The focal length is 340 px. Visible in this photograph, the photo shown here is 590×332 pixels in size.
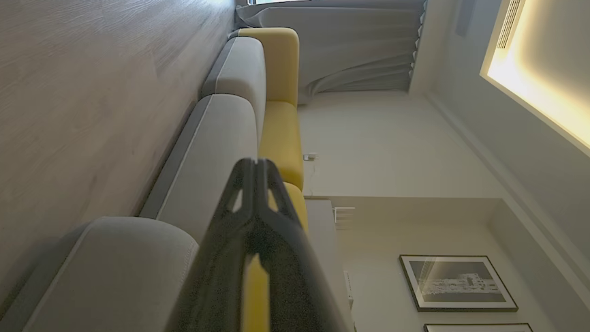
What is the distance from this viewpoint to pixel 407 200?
103.33 inches

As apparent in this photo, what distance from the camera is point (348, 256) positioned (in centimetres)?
244.5

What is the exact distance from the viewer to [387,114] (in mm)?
3652

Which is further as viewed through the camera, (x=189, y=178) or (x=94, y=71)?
(x=189, y=178)

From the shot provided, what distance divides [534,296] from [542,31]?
2.048 metres

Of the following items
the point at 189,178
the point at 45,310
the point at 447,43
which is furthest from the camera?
the point at 447,43

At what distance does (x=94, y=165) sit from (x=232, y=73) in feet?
4.108

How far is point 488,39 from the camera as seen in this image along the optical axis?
3.226 meters

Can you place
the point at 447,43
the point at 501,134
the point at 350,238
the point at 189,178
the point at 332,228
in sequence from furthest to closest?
the point at 447,43 > the point at 501,134 > the point at 350,238 > the point at 332,228 > the point at 189,178

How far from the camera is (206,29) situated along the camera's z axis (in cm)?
203.5

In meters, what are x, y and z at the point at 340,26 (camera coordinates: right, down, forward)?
(0.495, -1.501, 3.536)

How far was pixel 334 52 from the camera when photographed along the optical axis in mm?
3641

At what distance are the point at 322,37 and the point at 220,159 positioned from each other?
105.88 inches

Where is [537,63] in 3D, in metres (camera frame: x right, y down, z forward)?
(2.014, -0.850, 2.834)

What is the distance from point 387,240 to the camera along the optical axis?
260.0cm

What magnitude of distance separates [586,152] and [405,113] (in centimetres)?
168.9

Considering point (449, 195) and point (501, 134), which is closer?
point (449, 195)

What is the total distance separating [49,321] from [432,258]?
2.456 meters

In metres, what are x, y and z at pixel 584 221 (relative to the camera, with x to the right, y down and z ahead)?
(1.865, 0.358, 2.309)

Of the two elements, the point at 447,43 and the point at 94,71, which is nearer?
the point at 94,71

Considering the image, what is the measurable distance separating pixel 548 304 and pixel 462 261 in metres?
0.526

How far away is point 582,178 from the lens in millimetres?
2328

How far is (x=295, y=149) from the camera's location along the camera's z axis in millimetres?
2431
